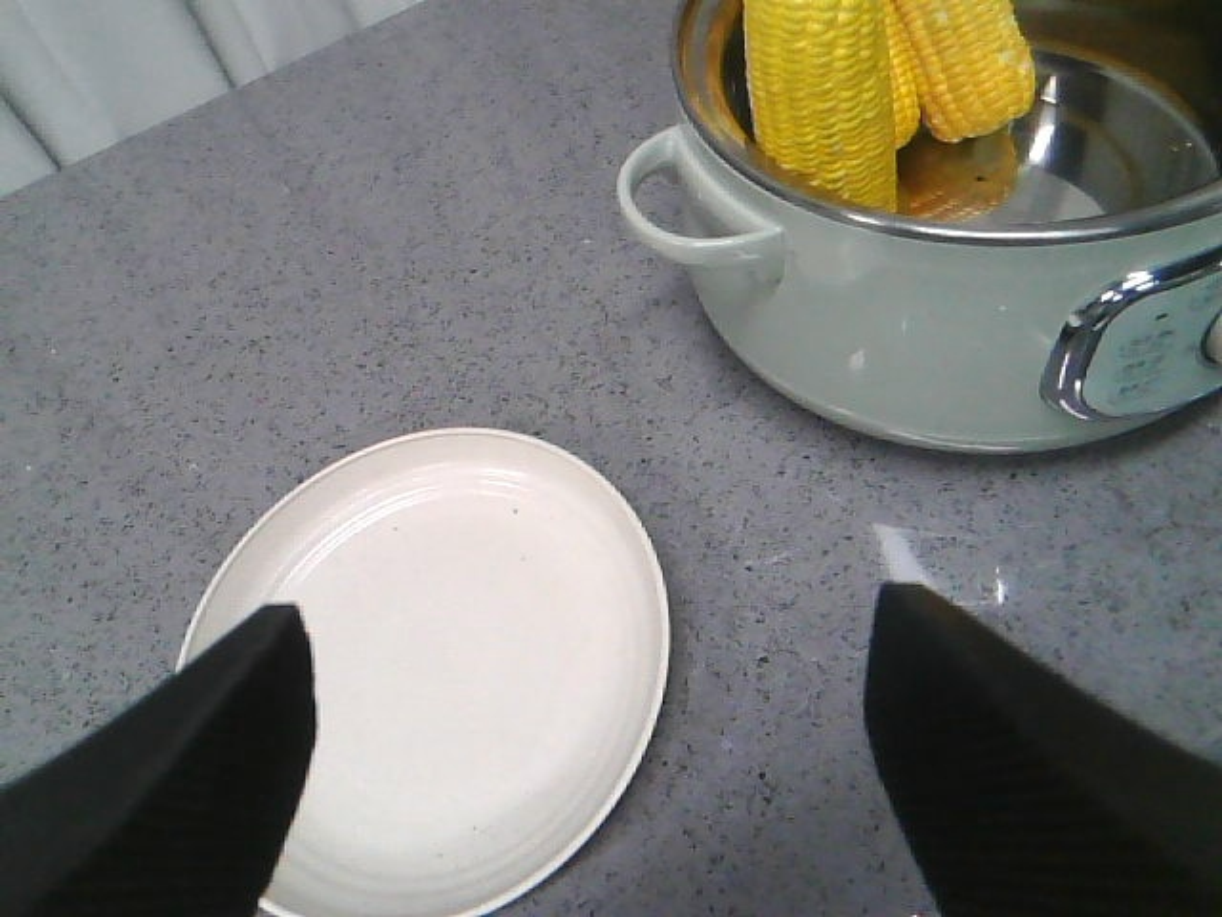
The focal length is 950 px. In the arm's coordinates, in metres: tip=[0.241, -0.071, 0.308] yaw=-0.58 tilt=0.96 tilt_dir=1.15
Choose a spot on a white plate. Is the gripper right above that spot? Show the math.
White plate: at (457, 652)
Spot straight below the gripper: (722, 891)
Gap right in the picture ≈ -0.098 m
Gap up in the picture ≈ 0.086 m
Picture right, in the arm's axes = (cos(yaw), sin(yaw)) = (cos(-0.58), sin(-0.58)) = (0.836, -0.548)
Picture up, in the arm's axes = (-sin(yaw), cos(yaw)) = (0.548, 0.836)
Move = gap right × picture right + gap up × picture up = -0.098 × (0.836, -0.548) + 0.086 × (0.548, 0.836) = (-0.035, 0.126) m
Goal = tip + move = (0.241, -0.071) + (-0.035, 0.126) = (0.206, 0.055) m
Distance to move = √((-0.035)² + 0.126²) = 0.131 m
Lined up (within 0.02 m)? 0.131 ≥ 0.02, so no
